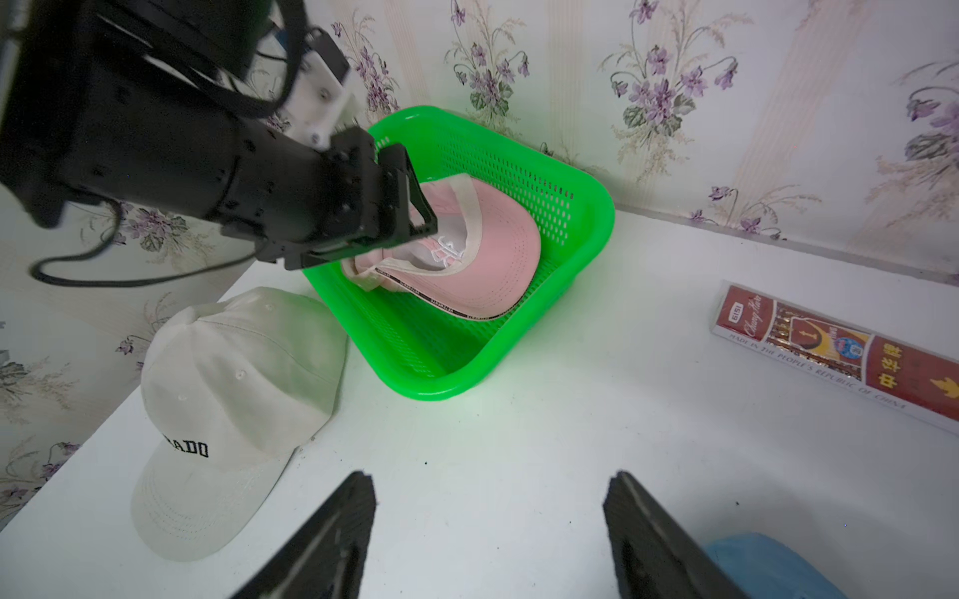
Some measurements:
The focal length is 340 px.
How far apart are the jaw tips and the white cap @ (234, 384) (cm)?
Approximately 30.9 cm.
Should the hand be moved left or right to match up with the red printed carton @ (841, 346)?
Right.
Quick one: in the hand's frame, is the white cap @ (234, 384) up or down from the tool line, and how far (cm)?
Down by 11.4 cm.
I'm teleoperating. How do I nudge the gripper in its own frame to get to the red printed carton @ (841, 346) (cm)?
Right by 30.3 cm; down by 7.5 cm; forward by 17.8 cm.
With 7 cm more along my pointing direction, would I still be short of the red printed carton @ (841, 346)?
Yes.
